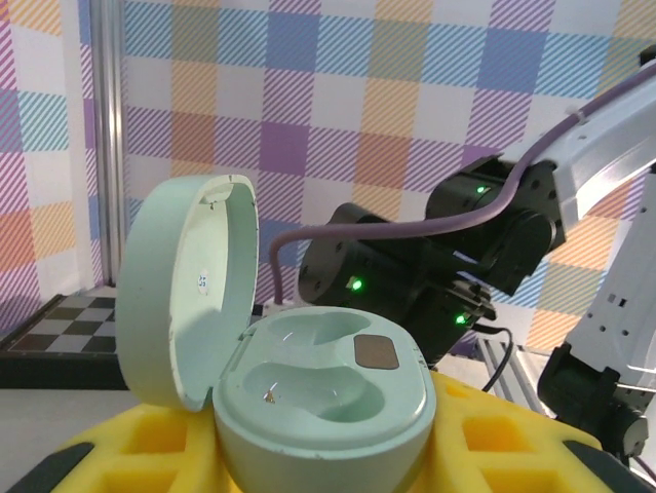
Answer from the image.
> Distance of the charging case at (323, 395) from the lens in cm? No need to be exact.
About 7cm
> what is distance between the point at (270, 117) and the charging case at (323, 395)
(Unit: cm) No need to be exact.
About 70cm
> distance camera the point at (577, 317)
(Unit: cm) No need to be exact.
About 71cm
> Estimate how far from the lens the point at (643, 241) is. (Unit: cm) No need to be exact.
About 36cm
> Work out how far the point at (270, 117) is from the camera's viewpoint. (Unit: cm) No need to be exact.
About 71cm
